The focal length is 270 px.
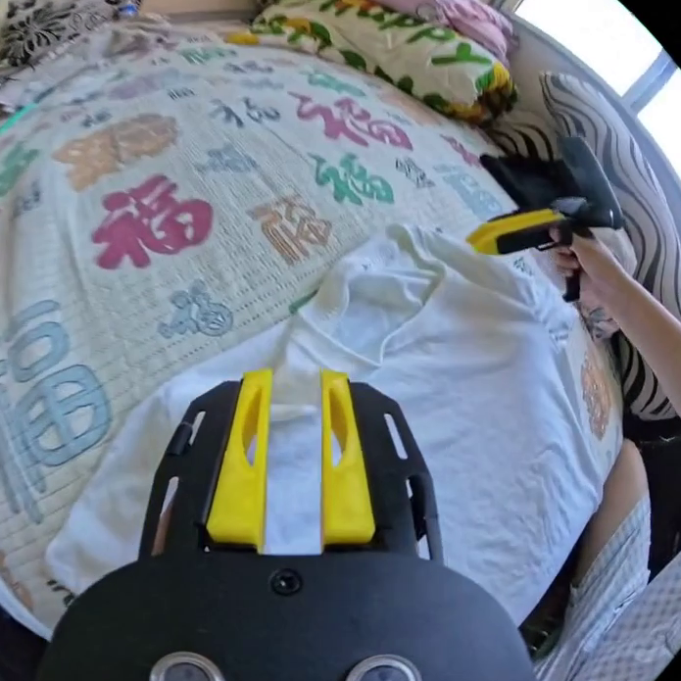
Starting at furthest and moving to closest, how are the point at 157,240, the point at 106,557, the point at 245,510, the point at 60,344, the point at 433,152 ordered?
the point at 433,152, the point at 157,240, the point at 60,344, the point at 106,557, the point at 245,510

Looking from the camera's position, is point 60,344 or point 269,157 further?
point 269,157

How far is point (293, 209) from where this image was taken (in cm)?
29.6

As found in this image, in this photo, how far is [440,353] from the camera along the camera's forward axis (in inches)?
11.53

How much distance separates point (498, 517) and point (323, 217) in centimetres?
41.0

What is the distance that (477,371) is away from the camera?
0.305 m

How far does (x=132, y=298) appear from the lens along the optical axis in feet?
0.652

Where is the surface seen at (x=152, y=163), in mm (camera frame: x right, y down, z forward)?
(-230, -240, 260)

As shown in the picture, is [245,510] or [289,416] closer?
[245,510]

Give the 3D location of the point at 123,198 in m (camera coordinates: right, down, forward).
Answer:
(-0.240, -0.174, 0.229)

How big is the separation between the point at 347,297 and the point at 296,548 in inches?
9.17

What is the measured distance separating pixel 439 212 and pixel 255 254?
0.298 metres

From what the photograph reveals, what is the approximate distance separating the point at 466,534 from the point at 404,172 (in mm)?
507

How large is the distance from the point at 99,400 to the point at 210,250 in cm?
17.2

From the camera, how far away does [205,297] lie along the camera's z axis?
0.739ft

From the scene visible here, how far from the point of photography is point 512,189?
553 mm

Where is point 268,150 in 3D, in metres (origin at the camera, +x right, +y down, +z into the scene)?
(-0.089, -0.268, 0.326)

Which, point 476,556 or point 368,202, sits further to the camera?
point 368,202

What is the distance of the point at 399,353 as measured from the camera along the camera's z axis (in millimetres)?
274

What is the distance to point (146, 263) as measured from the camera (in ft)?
0.705

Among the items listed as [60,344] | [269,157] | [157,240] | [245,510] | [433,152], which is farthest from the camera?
[433,152]

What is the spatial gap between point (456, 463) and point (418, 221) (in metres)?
0.308

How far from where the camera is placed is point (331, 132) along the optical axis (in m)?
0.390
